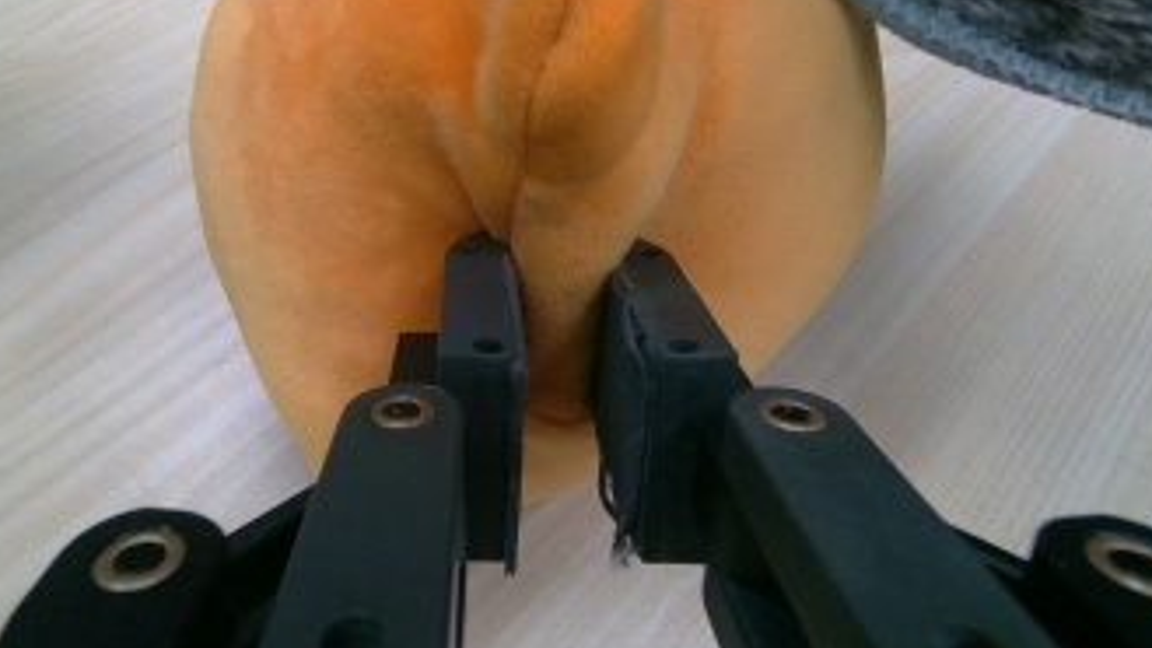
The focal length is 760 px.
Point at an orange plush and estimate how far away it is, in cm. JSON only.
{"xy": [540, 54], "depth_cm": 8.0}
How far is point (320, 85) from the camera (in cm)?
8.9
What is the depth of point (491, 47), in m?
0.08
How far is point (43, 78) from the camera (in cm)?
23.2
